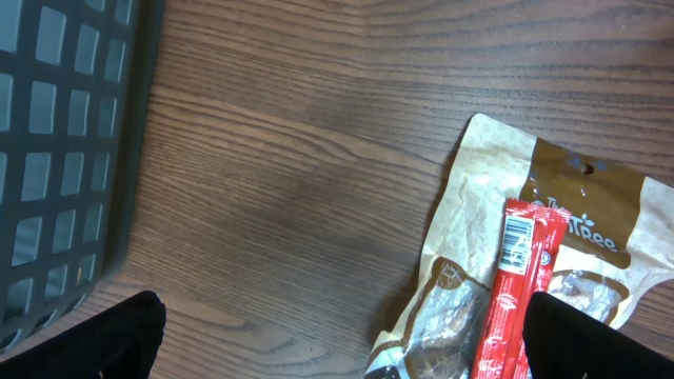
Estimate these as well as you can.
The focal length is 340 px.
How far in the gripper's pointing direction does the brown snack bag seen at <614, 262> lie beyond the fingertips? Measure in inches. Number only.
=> 3.7
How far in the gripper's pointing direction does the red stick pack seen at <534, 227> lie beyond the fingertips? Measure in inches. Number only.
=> 3.9
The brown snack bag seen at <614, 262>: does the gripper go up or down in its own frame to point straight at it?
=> down
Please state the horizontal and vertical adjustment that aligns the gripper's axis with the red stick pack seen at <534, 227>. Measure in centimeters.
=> right 11.6 / down 3.5
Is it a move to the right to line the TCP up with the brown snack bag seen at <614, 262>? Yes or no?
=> yes
